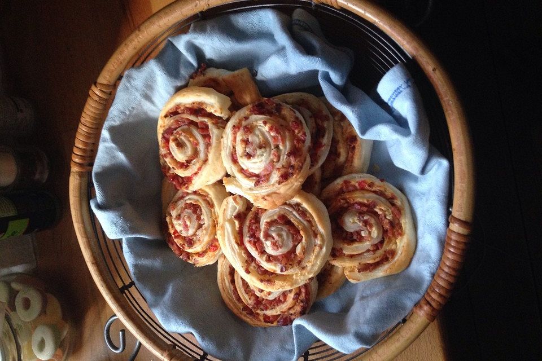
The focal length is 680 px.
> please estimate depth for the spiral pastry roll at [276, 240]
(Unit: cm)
50.3 centimetres
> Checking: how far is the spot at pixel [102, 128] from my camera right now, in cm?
53.9 centimetres
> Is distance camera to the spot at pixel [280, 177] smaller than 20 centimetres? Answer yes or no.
No
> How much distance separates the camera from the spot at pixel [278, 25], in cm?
49.1 centimetres
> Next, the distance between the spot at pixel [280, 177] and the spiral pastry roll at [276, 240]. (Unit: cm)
4.7 centimetres
